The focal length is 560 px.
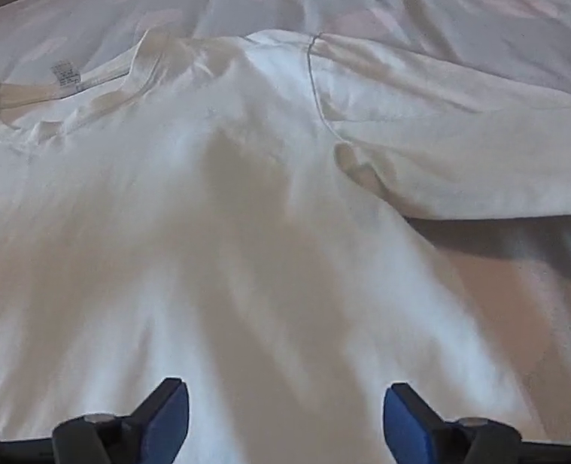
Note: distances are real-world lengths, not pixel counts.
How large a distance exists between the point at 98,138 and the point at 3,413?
22.9 centimetres

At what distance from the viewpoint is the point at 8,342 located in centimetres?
24.8

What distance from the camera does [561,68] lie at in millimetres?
358

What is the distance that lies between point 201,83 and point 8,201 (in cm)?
16.9

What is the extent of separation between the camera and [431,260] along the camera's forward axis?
0.233 m

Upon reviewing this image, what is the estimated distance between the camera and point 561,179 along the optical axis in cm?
21.9

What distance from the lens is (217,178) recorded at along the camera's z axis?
319 mm

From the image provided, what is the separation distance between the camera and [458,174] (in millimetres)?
247

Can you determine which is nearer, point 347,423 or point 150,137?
point 347,423

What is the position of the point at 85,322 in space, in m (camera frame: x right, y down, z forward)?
(-0.093, 0.041, 0.251)

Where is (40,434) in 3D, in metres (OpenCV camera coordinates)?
(-0.099, 0.080, 0.203)

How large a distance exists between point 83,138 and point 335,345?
0.895 ft

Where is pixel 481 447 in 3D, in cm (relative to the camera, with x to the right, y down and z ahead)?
(3.1, 3.4, 8.2)

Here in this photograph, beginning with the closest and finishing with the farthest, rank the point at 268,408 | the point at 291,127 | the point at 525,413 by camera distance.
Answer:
the point at 525,413 → the point at 268,408 → the point at 291,127

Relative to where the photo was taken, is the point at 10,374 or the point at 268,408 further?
the point at 10,374

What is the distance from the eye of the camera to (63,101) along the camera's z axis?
466 millimetres

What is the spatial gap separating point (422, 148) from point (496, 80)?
130 millimetres

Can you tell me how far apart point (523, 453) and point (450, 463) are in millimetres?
13

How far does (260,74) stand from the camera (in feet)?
1.358

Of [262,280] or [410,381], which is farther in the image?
[262,280]

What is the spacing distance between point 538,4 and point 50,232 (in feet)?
1.480

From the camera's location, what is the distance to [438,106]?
333mm

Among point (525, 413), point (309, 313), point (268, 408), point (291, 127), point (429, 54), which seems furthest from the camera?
point (429, 54)
